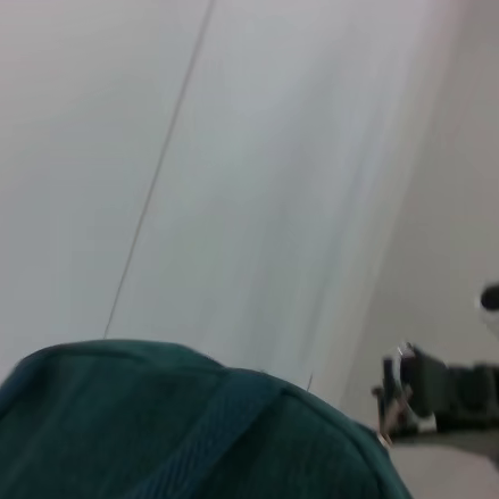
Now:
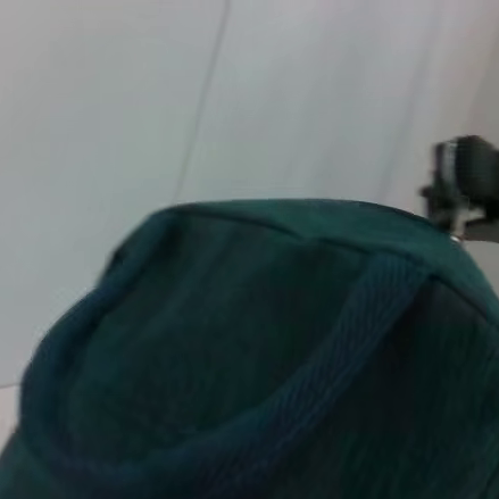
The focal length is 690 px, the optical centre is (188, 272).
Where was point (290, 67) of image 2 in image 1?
[225, 199]
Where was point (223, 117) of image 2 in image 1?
[155, 248]
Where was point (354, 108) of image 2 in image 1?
[285, 237]
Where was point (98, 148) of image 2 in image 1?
[17, 283]
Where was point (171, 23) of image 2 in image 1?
[106, 156]
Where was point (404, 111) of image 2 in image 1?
[332, 240]
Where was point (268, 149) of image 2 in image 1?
[200, 279]
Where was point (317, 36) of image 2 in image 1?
[253, 170]
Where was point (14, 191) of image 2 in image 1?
out of view
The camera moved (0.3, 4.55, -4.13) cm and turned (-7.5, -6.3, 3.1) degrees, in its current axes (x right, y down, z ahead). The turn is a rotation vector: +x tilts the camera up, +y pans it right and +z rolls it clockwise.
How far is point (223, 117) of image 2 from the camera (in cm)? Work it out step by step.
Match in image 1: (155, 248)
Lens distortion: small
Corrected for the turn = (155, 248) rotated by (7.5, 6.3, -3.1) degrees = (227, 156)
Parallax in y = 156 − 117 = 39 px
Pixels from centre = 156 − 272 = -116 px
Depth = (focal length × move down − pixels from centre × move ahead) ÷ parallax = (690 × 4.55 − (-116) × (-4.13)) ÷ 39 = (3139.5 − 479.08) ÷ 39 = 2660.42 ÷ 39 = 68.2 cm
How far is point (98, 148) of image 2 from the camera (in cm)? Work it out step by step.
Match in image 1: (17, 283)
Lens distortion: small
Corrected for the turn = (17, 283) rotated by (7.5, 6.3, -3.1) degrees = (93, 200)
Parallax in y = 200 − 148 = 52 px
Pixels from centre = 200 − 272 = -72 px
Depth = (focal length × move down − pixels from centre × move ahead) ÷ parallax = (690 × 4.55 − (-72) × (-4.13)) ÷ 52 = (3139.5 − 297.36) ÷ 52 = 2842.14 ÷ 52 = 54.7 cm
